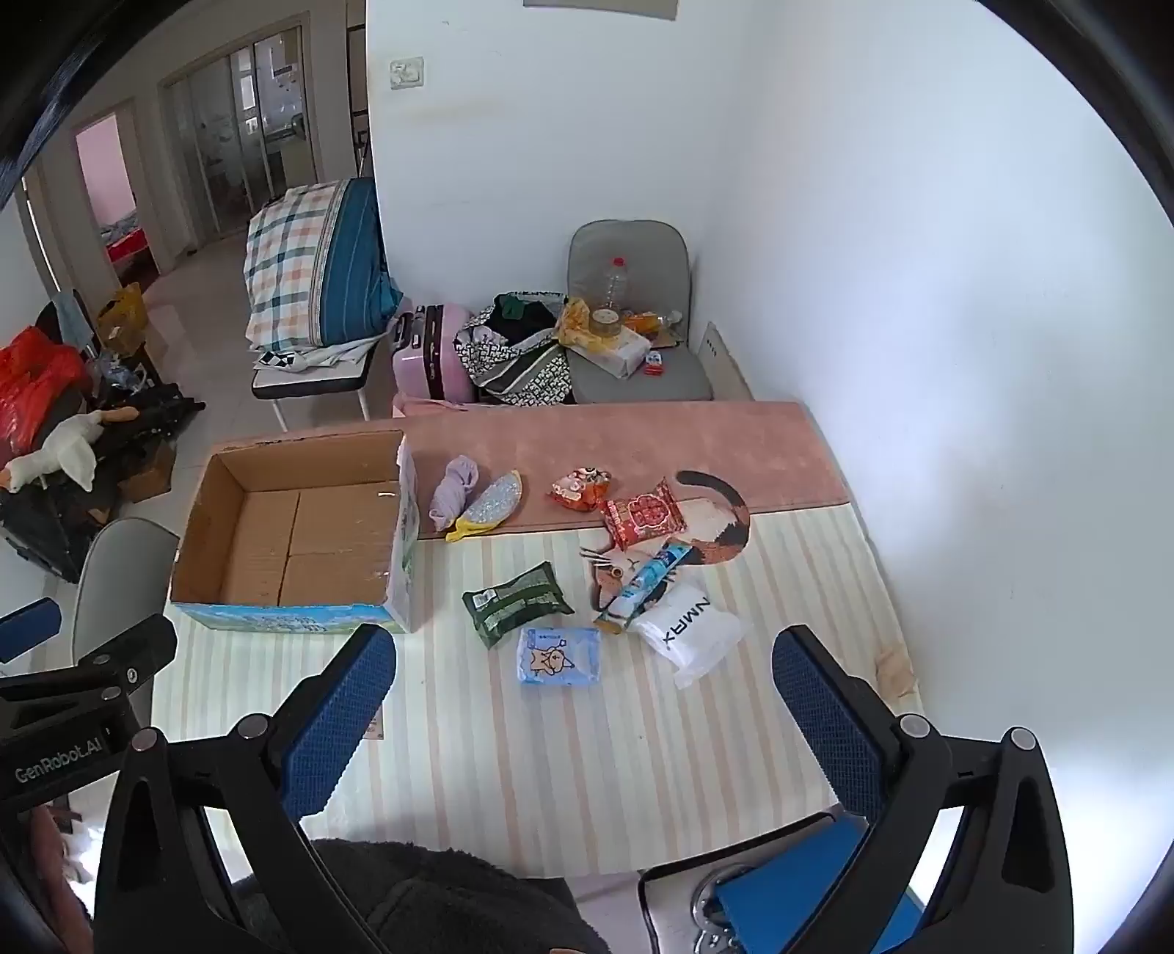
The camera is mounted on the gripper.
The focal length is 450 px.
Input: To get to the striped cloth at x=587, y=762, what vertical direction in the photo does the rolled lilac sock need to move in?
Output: Down.
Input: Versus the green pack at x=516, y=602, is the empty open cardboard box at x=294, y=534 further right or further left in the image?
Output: Left.
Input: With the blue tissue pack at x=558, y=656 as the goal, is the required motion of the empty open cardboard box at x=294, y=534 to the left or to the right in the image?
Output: Right.
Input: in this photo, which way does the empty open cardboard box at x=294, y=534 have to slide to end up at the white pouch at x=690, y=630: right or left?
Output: Right.
